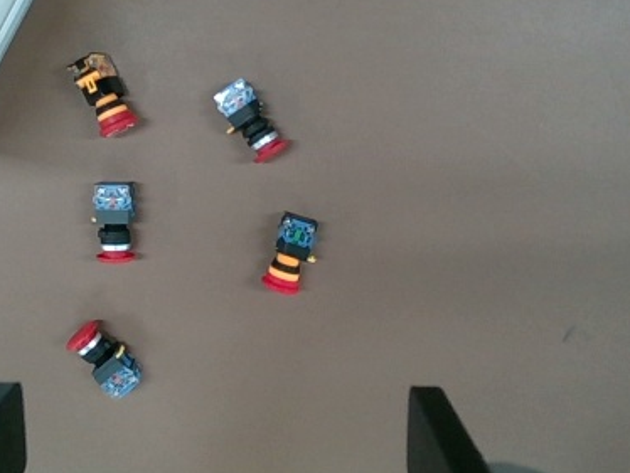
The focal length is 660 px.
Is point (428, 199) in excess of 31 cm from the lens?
yes
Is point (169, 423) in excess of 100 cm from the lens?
no
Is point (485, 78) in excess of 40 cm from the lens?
yes
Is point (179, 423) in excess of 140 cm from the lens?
no
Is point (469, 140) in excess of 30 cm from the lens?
yes
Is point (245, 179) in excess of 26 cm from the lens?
yes
